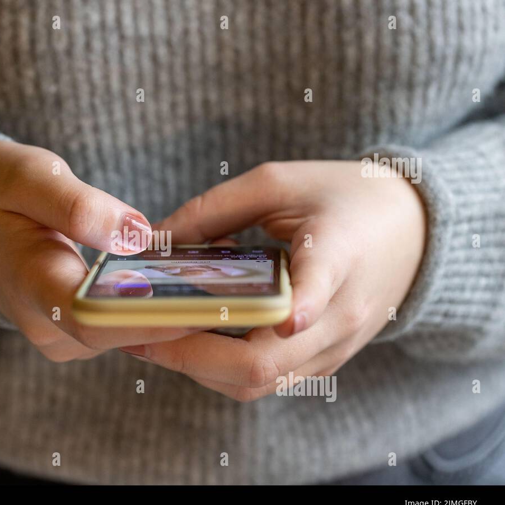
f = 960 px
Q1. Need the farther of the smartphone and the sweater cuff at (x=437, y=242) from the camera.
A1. the sweater cuff

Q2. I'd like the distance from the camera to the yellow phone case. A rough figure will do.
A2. 33cm

